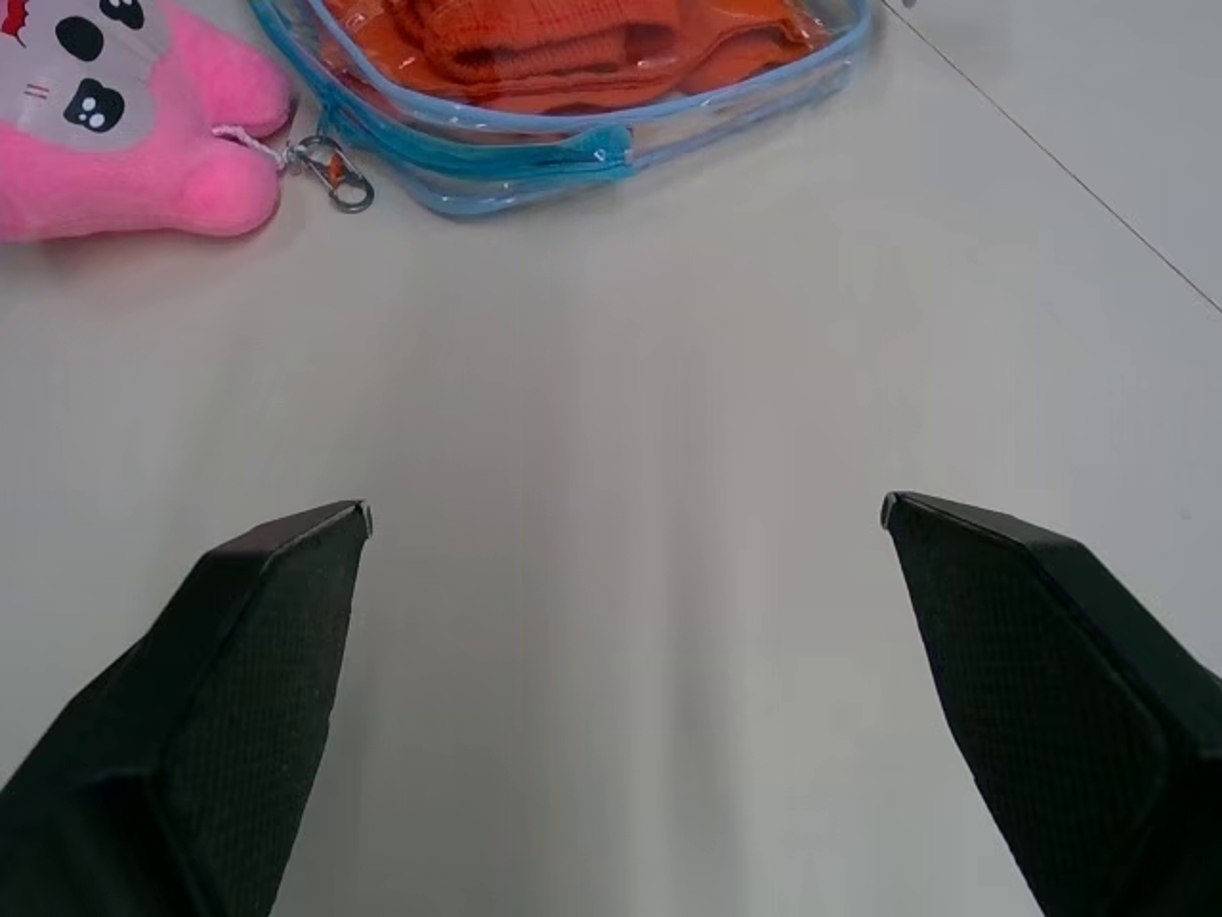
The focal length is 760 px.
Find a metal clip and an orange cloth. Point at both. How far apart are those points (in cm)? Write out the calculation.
Metal clip: at (316, 153), depth ≈ 26.9 cm
Orange cloth: at (579, 56), depth ≈ 26.4 cm
Gap in the image plane ≈ 10.0 cm
Depth gap = 26.9 - 26.4 = 0.5 cm
Distance = sqrt(gap in the image plane^2 + depth gap^2) = sqrt(10.0^2 + 0.5^2) = 10.0 cm
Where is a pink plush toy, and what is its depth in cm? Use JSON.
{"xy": [117, 86], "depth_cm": 21.6}
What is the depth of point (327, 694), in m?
0.088
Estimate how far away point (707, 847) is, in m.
0.181
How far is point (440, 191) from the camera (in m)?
0.266
